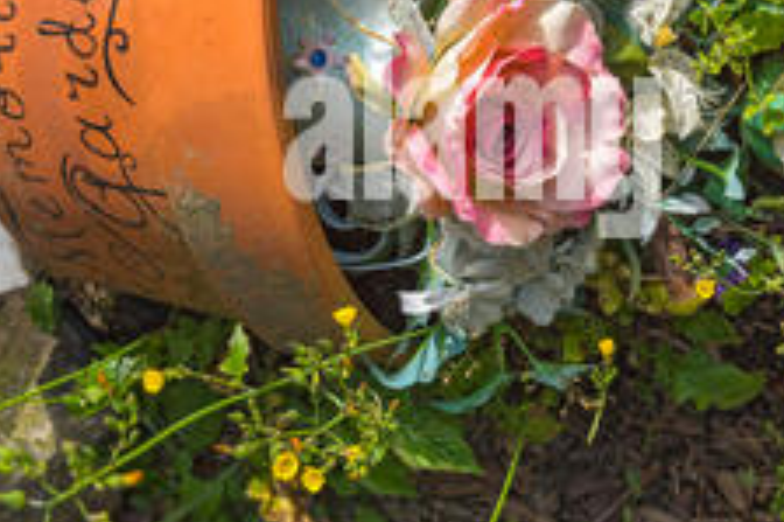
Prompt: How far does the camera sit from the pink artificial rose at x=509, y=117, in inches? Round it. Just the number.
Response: 15

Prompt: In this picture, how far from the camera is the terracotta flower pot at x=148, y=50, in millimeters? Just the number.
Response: 388

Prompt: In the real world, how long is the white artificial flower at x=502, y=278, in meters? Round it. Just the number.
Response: 0.07

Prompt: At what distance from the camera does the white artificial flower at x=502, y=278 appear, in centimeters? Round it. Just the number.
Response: 43

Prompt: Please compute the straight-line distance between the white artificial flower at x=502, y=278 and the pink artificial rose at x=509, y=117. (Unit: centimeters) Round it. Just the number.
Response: 7

